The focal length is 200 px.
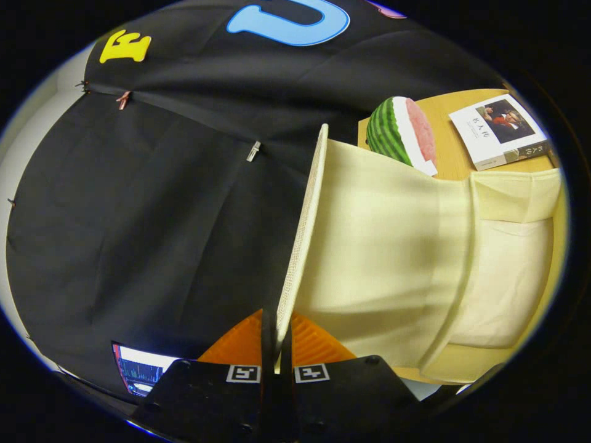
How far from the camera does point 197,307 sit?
715 mm

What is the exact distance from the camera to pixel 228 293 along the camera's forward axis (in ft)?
2.599

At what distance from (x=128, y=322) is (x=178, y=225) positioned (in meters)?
0.558

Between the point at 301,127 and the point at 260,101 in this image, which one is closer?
the point at 260,101

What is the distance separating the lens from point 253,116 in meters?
0.747

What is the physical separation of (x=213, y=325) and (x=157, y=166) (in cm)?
83.2

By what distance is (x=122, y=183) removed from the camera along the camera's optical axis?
57.3 centimetres

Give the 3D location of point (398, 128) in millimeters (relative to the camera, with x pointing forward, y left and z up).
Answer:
(346, -223, 226)

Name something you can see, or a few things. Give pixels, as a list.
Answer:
- wooden table (447, 132)
- cream storage box (389, 258)
- book (503, 132)
- lit screen (143, 369)

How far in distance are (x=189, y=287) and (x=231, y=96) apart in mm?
921

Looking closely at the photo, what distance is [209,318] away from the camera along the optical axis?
2.409 feet

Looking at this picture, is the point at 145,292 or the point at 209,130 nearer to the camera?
the point at 145,292

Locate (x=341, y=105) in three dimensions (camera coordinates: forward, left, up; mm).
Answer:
(637, -185, 506)

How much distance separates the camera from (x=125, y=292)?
21.59 inches

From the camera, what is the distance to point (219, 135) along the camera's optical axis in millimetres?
796

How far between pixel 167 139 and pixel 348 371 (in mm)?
959

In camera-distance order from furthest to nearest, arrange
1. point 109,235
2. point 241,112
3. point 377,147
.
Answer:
point 241,112, point 109,235, point 377,147

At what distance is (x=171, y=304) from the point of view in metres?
0.655
